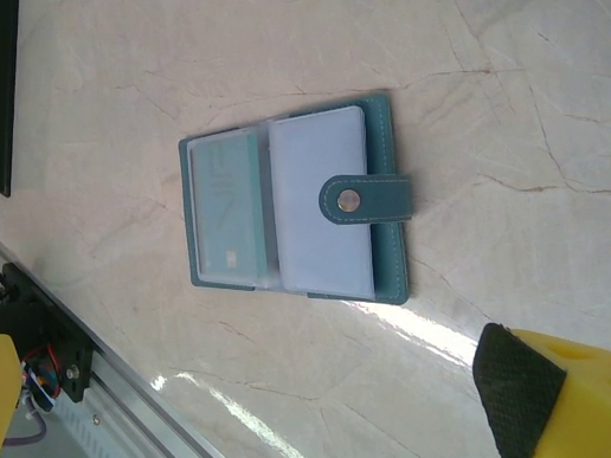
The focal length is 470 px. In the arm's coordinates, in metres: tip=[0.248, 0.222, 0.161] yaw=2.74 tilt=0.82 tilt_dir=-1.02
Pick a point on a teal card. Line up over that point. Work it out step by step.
Teal card: pixel (226, 206)
Going straight down, the gripper lands at: (473, 252)
Offset right in the picture ≈ -0.144 m
Offset up in the picture ≈ 0.016 m
Picture right, in the arm's axes = (cos(yaw), sin(yaw)) = (cos(2.74), sin(2.74)) = (-0.920, 0.391)
Picture up, in the arm's axes = (-sin(yaw), cos(yaw)) = (-0.391, -0.920)
Move = offset right * picture right + offset up * picture up = -0.144 * (-0.920, 0.391) + 0.016 * (-0.391, -0.920) = (0.126, -0.071) m
Goal = tip + move = (0.248, 0.222) + (0.126, -0.071) = (0.374, 0.151) m
Length of the move = sqrt(0.126^2 + (-0.071)^2) = 0.145 m
Lined up before the move (within 0.02 m)? 0.145 >= 0.02, so no
